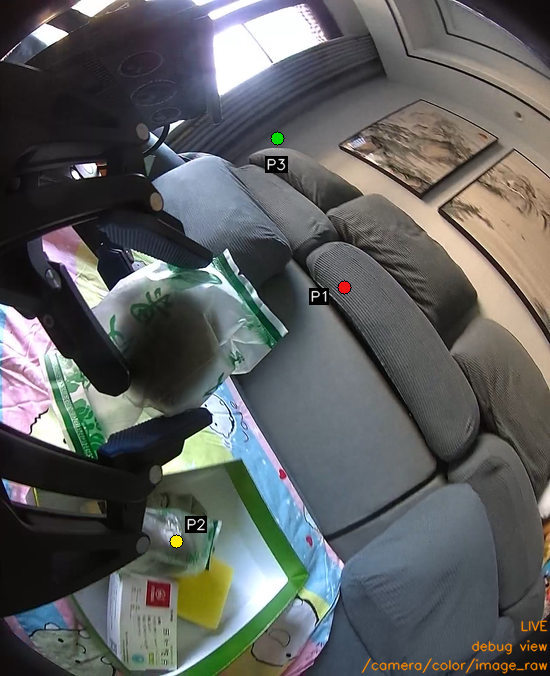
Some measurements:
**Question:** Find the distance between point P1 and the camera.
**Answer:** It's roughly 0.643 m from the lens.

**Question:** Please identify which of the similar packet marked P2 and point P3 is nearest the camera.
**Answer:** Going with the similar packet marked P2.

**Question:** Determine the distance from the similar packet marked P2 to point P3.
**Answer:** Around 1.815 m.

